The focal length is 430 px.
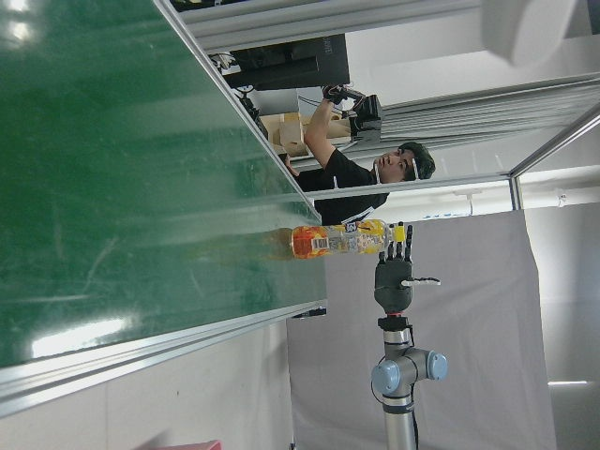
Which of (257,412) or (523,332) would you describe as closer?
(257,412)

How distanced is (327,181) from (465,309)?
2.484 ft

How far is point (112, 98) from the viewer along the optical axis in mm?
261

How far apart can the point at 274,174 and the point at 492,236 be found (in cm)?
115.7

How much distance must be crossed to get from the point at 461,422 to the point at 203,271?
4.761 feet

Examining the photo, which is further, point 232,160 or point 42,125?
point 232,160

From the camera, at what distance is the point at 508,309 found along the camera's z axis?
61.09 inches

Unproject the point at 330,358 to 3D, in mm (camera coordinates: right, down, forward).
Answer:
(109, 502, 1621)

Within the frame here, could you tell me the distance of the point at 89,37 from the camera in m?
0.24

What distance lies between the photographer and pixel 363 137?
2.23 metres

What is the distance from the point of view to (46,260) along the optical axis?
196 mm

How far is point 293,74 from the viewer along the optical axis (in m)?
1.18

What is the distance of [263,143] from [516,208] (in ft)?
4.18

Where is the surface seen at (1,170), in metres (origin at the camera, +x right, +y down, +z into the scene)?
(-0.122, -0.022, 0.176)

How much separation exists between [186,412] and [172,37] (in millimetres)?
656

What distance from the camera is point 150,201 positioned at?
300 mm

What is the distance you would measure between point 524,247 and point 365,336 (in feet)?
2.19

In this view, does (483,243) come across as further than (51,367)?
Yes

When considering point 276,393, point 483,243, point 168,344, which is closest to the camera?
point 168,344

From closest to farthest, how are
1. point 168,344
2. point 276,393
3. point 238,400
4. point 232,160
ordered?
point 168,344, point 232,160, point 238,400, point 276,393

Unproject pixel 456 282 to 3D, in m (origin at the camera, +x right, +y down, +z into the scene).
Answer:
(0.572, 0.214, 1.601)

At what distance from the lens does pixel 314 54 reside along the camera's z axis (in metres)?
1.22

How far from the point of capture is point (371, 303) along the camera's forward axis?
5.358ft
